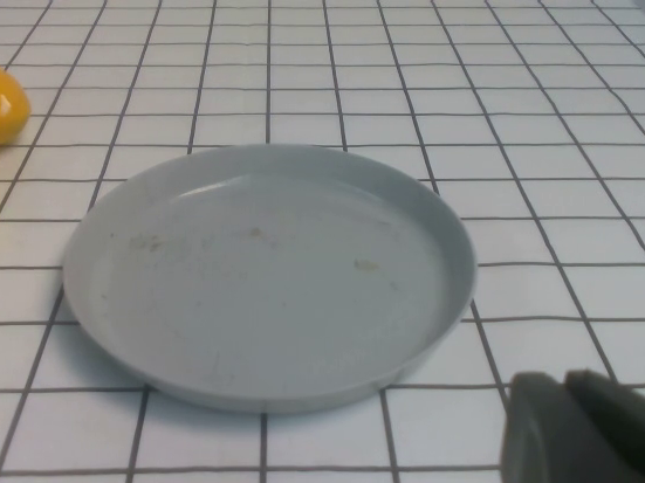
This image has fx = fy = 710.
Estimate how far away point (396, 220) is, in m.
0.388
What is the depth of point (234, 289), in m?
0.346
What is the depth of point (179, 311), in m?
0.334
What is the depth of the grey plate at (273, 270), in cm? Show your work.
True span ≈ 19.0 cm
Edges: (63, 279), (475, 279)
Span in the image = 475 - 63 = 412 px
Distance = focal length · true span / span in the image = 710 · 19.0 / 412 = 32.7 cm
